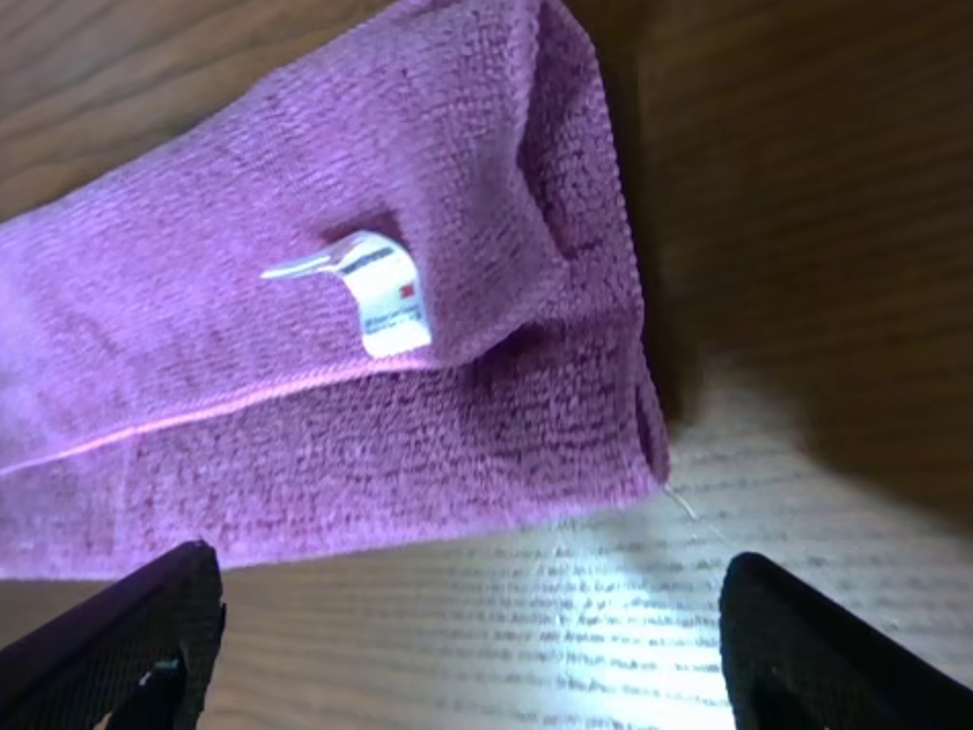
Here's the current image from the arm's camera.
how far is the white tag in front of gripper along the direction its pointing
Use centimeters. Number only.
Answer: 4.9
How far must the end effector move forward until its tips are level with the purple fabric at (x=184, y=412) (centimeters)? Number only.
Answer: 7.5
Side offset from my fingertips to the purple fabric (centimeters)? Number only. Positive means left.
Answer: 7.2
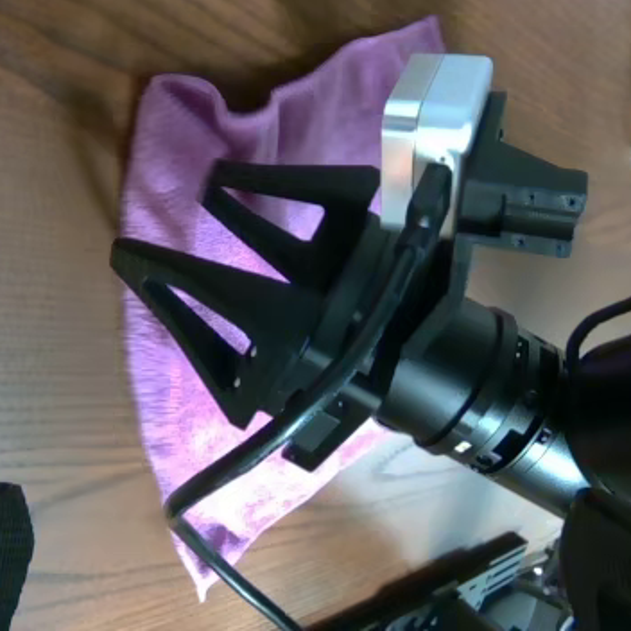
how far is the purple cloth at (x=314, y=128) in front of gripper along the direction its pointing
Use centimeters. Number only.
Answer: 25.2
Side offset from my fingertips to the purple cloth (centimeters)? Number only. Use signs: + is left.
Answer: -1.3
